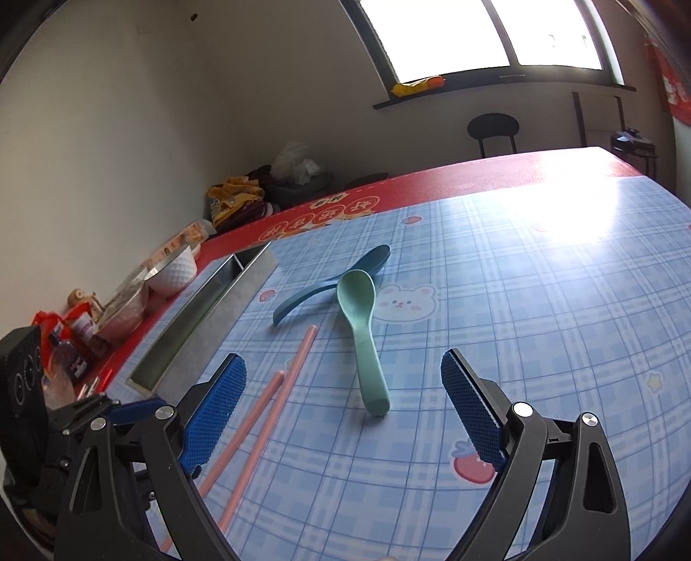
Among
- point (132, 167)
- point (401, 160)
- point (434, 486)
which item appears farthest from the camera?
point (401, 160)

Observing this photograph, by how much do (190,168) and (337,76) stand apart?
2.662ft

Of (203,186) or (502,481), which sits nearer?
(502,481)

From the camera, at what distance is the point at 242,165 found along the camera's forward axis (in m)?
1.302

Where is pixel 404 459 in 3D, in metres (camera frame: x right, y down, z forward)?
(0.035, 0.097, 0.124)

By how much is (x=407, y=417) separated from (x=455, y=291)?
11.8 centimetres

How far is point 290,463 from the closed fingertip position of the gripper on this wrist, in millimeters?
88

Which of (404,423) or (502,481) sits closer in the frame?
(502,481)

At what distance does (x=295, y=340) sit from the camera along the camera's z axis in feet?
0.814

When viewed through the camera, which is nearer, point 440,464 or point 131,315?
point 440,464

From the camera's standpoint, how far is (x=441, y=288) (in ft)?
0.741

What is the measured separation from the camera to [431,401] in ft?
0.485

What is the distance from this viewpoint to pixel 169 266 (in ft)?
1.633

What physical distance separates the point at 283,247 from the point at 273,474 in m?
0.387

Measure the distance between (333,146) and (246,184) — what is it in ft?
1.558

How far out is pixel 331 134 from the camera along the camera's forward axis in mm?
1173

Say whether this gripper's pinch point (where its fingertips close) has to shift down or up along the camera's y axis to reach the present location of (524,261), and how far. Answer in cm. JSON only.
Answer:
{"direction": "up", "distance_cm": 6.0}

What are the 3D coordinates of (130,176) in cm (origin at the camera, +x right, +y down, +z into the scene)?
(-80.7, -42.3, 72.0)

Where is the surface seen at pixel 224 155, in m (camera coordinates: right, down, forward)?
(-0.607, -0.691, 1.184)

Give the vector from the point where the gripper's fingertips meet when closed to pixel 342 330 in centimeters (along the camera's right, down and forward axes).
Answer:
(0.0, 0.2, 10.6)

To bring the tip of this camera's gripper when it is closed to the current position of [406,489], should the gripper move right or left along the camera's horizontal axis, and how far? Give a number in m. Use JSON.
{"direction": "right", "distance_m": 0.034}

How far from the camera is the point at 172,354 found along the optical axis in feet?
0.993

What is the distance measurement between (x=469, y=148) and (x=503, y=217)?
101.6 centimetres

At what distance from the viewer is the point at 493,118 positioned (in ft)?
2.736

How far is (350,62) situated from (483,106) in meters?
0.648

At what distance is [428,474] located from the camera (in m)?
0.111

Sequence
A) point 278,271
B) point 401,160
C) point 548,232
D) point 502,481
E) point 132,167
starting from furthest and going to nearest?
point 401,160 → point 132,167 → point 278,271 → point 548,232 → point 502,481
